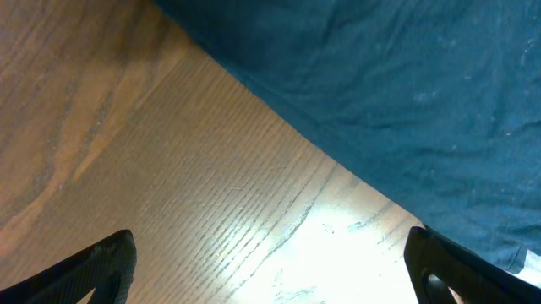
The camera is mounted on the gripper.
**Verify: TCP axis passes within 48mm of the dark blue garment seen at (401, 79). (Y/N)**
N

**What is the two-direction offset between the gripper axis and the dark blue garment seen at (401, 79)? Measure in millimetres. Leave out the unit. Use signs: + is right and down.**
101, -34

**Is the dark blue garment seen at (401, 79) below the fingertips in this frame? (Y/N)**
N

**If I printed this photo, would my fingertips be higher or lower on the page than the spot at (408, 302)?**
higher

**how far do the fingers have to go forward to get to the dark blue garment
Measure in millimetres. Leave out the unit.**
143

